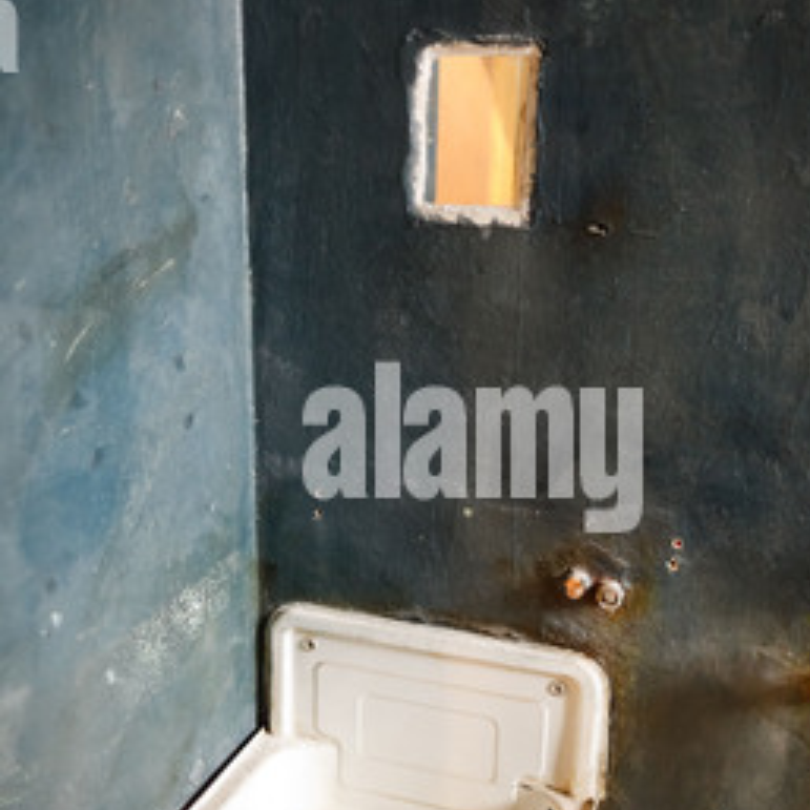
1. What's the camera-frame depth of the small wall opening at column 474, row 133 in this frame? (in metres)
1.68 m
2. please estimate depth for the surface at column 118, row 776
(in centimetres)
165 cm
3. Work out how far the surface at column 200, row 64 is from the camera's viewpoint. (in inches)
64 in
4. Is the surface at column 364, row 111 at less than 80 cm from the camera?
no
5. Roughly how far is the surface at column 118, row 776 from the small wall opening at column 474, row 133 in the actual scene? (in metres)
0.94 m
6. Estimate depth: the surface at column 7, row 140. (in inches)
53 in
